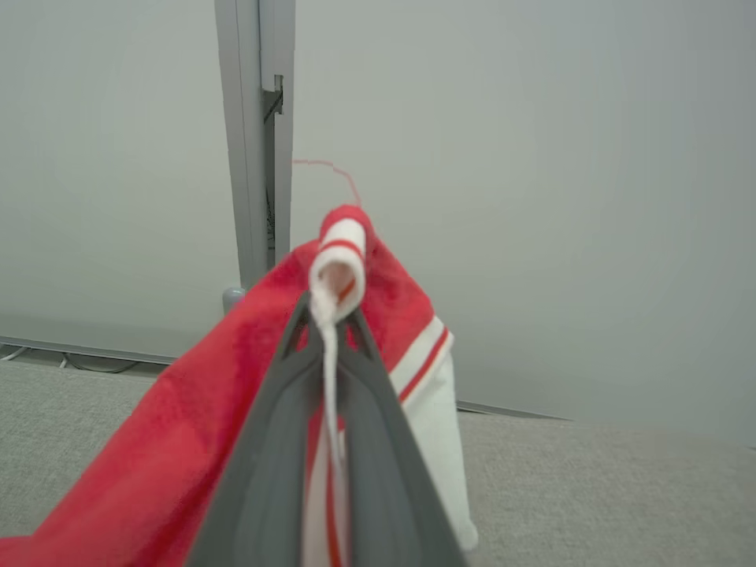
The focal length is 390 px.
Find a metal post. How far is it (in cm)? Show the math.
Location: (254, 158)
Opposite edges: (227, 144), (293, 144)
Apparent size = 293 - 227 = 66 px
Physical size: about 6.6 cm
Depth = focal length * physical size / apparent size = 390 * 6.6 / 66 = 39.0 cm
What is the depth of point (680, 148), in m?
0.336
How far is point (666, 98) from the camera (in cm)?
31.5
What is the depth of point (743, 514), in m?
0.222
